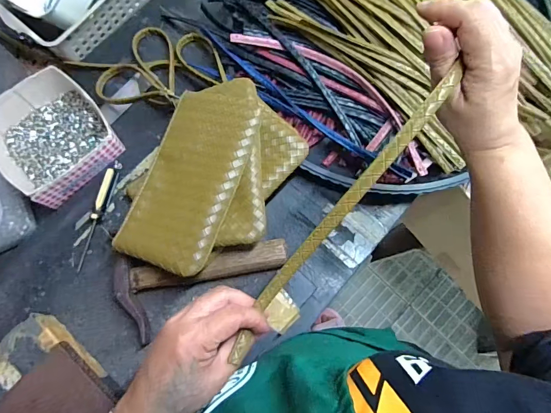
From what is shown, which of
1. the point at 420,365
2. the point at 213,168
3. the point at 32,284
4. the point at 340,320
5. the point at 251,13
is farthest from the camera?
the point at 340,320

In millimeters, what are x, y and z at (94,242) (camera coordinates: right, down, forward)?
(-222, 44, 457)

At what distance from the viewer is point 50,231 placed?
472 millimetres

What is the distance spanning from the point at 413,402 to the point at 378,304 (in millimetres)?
1061

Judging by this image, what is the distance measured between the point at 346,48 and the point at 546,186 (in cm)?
30.4

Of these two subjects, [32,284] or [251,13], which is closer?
[32,284]

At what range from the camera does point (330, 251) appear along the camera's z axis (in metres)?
0.476

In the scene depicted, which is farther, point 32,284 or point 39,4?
point 39,4

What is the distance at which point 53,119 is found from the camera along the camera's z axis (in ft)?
1.693

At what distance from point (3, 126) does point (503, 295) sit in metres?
0.603

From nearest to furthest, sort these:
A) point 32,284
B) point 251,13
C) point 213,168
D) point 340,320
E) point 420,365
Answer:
point 420,365 < point 213,168 < point 32,284 < point 251,13 < point 340,320

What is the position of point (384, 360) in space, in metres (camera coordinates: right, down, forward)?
(0.068, 0.097, 0.234)

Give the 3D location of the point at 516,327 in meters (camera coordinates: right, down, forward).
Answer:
(0.193, 0.097, 0.299)

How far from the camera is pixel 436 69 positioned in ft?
0.835

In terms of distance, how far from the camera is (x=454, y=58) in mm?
252

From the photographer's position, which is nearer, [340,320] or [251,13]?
[251,13]

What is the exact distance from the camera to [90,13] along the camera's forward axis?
518mm

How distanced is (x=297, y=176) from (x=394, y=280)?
858mm

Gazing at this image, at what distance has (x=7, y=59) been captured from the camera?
53.5 cm

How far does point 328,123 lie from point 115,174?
0.936 ft

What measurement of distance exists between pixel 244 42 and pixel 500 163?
358 mm

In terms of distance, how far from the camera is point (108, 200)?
0.468m

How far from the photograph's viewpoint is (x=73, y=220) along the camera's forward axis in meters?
0.473
